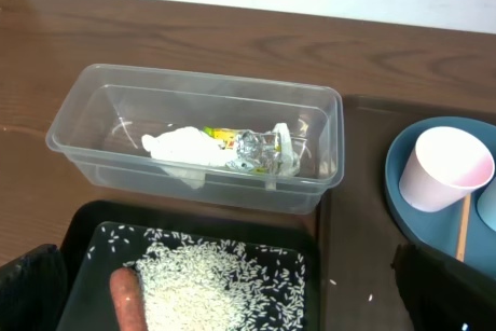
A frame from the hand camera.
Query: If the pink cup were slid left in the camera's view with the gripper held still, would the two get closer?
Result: Yes
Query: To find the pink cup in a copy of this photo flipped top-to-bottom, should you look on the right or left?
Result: Right
